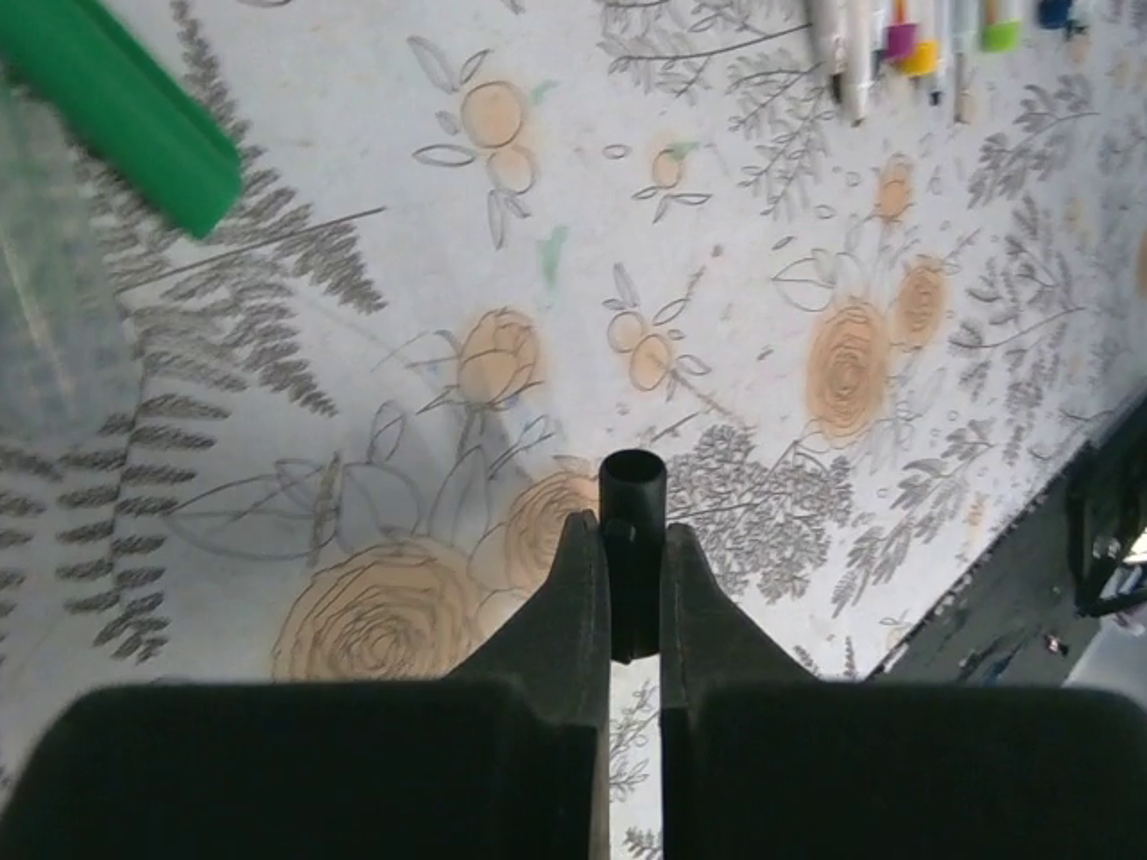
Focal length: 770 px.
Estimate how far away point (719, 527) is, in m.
0.197
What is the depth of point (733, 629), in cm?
9.1
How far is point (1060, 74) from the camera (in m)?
0.286
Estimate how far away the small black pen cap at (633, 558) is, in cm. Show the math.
Actual size: about 3.4 cm
Opposite edges: (633, 450), (633, 658)
Size in pixels = 658 - 450 = 208 px
Depth = focal length * actual size / size in pixels = 770 * 3.4 / 208 = 12.6 cm
